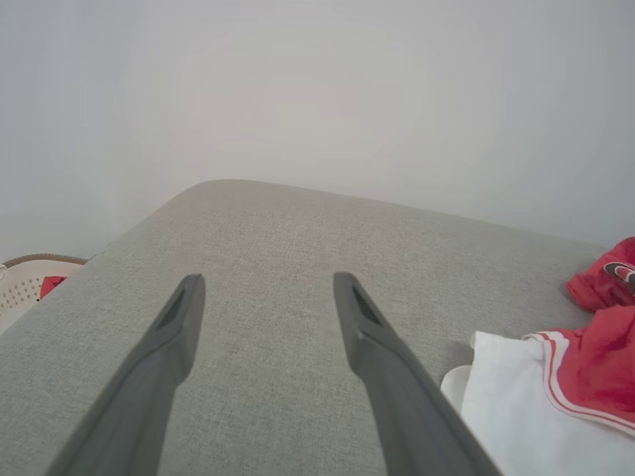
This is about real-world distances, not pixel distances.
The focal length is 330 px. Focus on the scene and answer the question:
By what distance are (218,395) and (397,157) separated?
534mm

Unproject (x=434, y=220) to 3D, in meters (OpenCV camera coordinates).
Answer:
(0.128, -0.020, 0.378)

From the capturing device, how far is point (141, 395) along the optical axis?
0.061 meters

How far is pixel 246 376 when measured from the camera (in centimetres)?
21.6

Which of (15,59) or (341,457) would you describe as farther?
(15,59)

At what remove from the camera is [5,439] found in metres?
0.165

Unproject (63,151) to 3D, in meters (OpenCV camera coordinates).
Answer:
(-0.516, -0.178, 0.587)

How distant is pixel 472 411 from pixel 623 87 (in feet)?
2.022

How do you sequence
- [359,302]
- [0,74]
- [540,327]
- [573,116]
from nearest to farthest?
[359,302], [540,327], [0,74], [573,116]

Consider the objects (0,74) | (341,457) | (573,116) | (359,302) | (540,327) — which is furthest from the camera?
(573,116)

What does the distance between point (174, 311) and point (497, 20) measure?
610mm

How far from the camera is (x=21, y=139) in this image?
1.616 feet

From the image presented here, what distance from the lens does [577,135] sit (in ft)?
1.916

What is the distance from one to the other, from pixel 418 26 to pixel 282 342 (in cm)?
50.7

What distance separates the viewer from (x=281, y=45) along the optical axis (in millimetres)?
524

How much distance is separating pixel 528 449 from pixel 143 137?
0.742m

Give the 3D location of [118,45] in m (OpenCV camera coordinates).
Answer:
(-0.365, -0.357, 0.537)

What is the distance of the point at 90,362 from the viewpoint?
0.211 meters

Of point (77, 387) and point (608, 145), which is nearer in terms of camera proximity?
point (77, 387)

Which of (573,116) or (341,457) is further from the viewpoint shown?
(573,116)

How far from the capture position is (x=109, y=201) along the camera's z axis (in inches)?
29.44

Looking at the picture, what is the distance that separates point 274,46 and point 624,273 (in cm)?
53.1

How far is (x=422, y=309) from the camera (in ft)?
0.876
